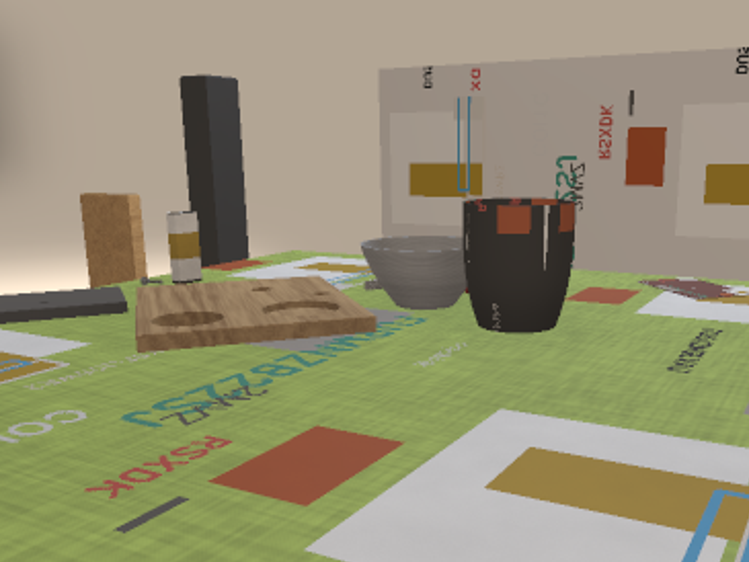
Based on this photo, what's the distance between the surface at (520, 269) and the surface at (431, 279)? 0.089 meters
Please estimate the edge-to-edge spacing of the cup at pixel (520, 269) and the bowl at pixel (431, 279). 0.012 meters
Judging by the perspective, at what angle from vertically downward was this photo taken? 81°
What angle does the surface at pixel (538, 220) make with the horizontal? 90°
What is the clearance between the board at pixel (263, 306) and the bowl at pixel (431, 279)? 0.025 meters
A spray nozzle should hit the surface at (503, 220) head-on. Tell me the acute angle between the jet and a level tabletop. 0°
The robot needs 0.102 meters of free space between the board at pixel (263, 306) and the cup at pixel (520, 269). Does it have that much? nope
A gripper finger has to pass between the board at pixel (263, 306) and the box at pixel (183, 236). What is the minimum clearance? 0.061 meters
